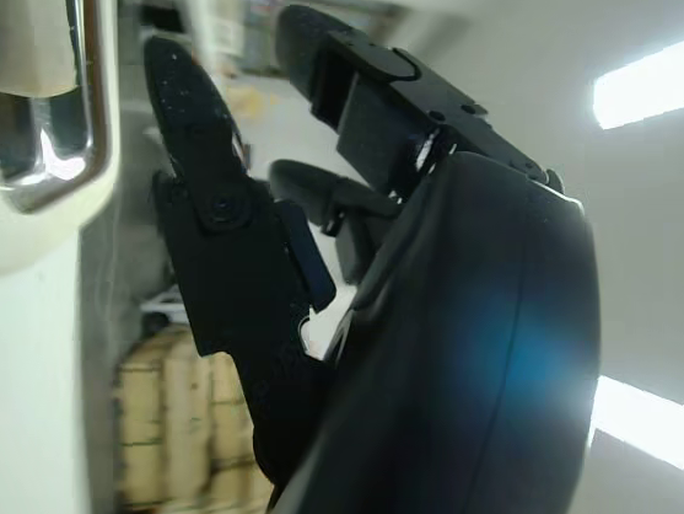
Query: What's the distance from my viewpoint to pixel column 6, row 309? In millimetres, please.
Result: 346 millimetres
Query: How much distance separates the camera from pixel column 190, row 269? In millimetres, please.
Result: 76 millimetres
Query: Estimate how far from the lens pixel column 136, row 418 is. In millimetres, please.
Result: 2881 millimetres
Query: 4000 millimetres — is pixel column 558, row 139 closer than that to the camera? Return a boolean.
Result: true
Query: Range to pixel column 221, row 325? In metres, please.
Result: 0.073 metres
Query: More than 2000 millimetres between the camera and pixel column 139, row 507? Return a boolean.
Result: true
